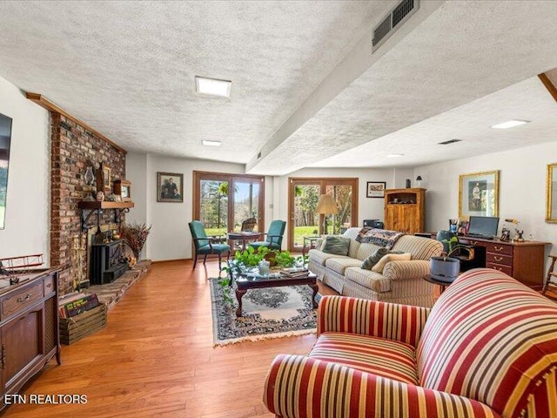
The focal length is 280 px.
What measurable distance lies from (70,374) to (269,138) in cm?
346

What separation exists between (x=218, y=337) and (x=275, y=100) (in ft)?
7.77

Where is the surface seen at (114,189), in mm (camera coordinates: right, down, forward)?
(-2795, -334, 4695)

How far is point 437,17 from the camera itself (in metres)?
1.23

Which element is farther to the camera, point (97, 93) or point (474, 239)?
point (474, 239)

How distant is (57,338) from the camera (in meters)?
2.17

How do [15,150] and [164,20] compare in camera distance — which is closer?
[164,20]

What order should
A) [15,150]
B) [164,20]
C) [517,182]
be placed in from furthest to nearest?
[517,182] → [15,150] → [164,20]

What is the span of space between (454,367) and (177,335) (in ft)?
7.99

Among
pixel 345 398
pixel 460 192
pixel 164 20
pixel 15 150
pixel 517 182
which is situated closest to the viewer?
pixel 345 398

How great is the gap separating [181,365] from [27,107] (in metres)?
2.80

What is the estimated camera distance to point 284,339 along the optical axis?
8.57 feet

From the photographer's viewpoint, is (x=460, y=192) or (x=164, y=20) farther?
(x=460, y=192)

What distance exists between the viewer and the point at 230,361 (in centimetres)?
224

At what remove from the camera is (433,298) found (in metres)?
3.48

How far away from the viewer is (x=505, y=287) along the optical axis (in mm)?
1187

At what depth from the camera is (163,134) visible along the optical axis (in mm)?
4082

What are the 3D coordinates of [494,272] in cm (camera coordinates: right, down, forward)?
(118, 34, 150)

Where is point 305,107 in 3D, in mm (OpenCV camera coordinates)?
(265, -1012, 2750)

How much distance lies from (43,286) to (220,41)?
2.13 meters

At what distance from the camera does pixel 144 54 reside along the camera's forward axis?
76.7 inches

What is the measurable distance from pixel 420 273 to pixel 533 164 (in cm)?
336

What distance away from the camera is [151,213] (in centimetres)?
589
